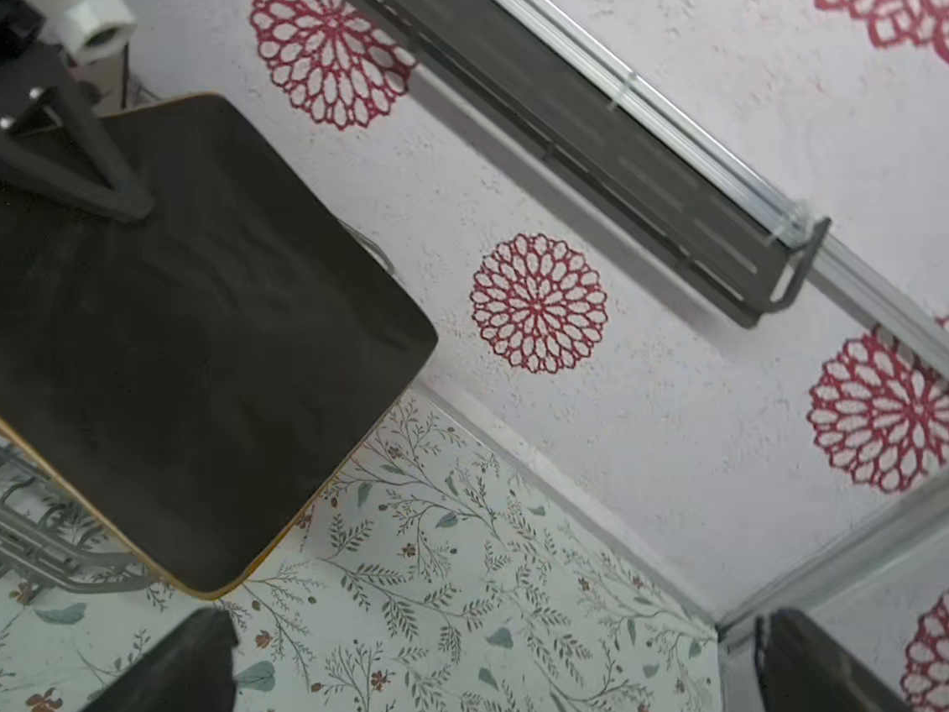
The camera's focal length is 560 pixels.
Prompt: I need to know whether the dark brown plate at (196, 349) is less than 10 cm from the hand's fingertips. Answer in JSON.
Response: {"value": false}

